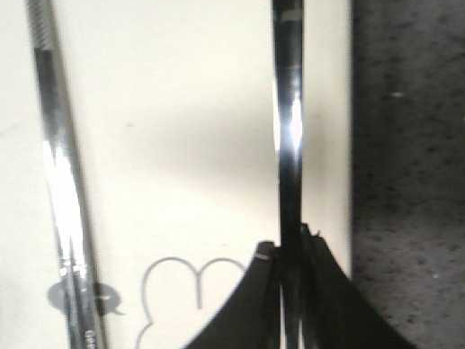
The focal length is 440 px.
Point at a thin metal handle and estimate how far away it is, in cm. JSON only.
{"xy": [60, 154], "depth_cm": 18.2}
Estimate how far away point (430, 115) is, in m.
0.171
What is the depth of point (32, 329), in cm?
19.8
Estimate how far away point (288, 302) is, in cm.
9.1
